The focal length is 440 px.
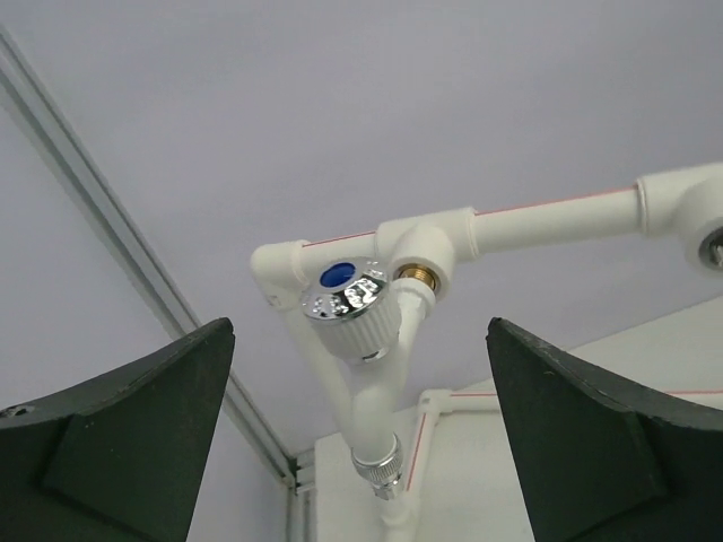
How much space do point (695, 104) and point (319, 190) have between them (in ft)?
1.45

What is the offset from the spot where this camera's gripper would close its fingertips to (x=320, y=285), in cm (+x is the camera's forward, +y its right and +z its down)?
(3.6, -1.7, -1.4)

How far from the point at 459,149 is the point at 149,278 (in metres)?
0.38

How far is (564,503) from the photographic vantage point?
0.10 metres

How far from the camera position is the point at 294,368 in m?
0.62

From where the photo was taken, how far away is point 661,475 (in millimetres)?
64

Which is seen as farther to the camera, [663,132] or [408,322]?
[663,132]

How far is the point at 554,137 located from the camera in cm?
50.5

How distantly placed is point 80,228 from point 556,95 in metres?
0.52

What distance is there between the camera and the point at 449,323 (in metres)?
0.61

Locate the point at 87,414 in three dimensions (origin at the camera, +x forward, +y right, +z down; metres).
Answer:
(0.073, -0.046, 0.023)

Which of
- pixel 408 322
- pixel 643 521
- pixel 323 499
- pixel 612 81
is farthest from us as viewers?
pixel 323 499

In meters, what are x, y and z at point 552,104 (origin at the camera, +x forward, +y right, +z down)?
(0.487, 0.208, -0.192)

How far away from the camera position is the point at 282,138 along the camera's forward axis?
47.1cm

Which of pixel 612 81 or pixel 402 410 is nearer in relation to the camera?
pixel 612 81

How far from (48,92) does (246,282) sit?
0.894 ft

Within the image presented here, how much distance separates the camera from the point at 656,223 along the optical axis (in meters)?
0.22

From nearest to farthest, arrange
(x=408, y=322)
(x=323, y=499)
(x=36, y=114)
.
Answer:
(x=408, y=322)
(x=36, y=114)
(x=323, y=499)

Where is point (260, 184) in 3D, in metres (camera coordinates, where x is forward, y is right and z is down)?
(0.492, -0.116, -0.104)

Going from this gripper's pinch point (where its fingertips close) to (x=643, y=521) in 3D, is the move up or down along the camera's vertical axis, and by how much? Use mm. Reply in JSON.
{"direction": "down", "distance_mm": 22}

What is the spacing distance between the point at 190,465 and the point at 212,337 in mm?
36

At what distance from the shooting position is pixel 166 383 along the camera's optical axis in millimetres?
101

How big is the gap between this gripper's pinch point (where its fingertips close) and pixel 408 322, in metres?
0.08

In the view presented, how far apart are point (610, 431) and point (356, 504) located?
56.5 centimetres

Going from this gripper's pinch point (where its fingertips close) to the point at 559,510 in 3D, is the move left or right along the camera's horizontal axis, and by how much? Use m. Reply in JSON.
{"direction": "right", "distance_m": 0.045}

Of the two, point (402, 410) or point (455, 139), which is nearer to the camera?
point (455, 139)

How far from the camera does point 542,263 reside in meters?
0.58
